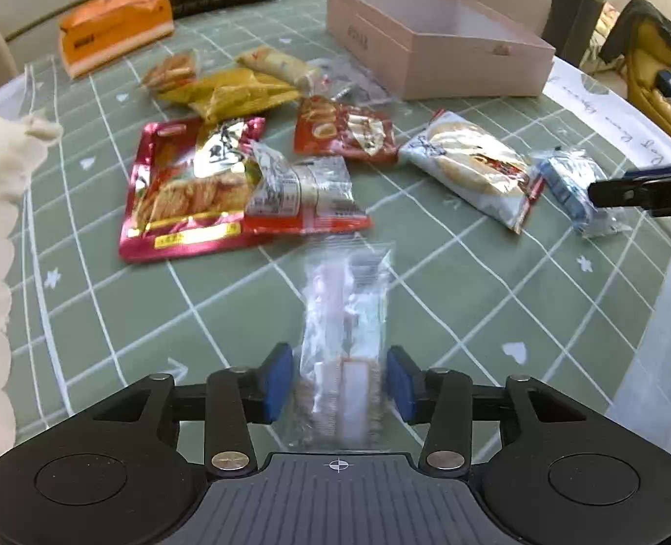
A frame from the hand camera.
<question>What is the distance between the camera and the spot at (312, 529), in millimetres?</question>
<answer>45</answer>
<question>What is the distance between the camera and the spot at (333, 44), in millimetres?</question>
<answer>371</answer>
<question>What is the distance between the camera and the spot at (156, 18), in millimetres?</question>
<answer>349</answer>
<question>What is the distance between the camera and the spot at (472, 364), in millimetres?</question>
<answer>176</answer>
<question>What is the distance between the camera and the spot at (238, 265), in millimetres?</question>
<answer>198</answer>
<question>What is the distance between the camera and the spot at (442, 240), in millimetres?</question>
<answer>218</answer>
